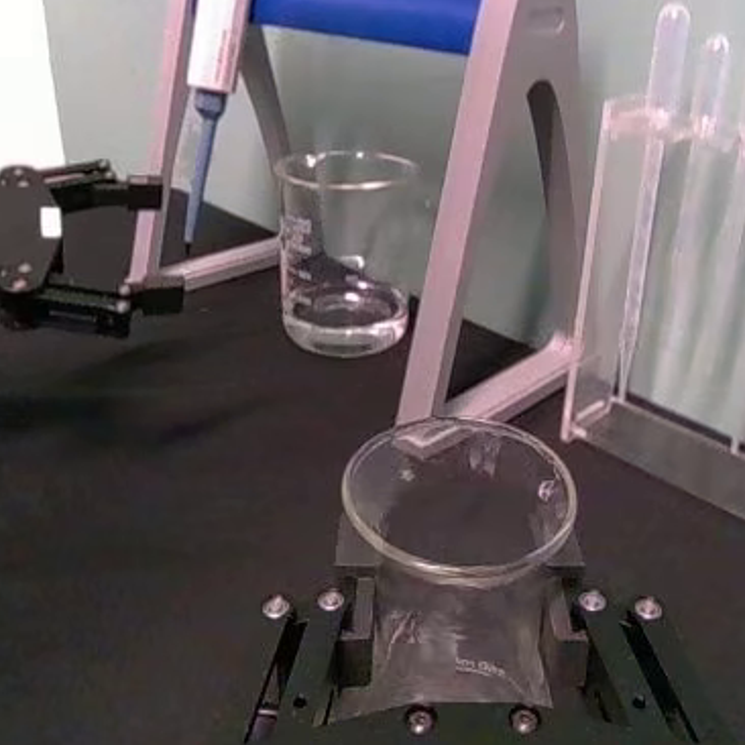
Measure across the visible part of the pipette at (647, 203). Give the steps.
Real size ≈ 20.5 cm
Edge pixels: (620, 393), (676, 4)
Size in pixels = sqrt((676 - 620)^2 + (393 - 4)^2) = 393 px
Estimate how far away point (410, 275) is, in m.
0.603
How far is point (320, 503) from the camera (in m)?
0.388
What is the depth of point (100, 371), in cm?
49.3
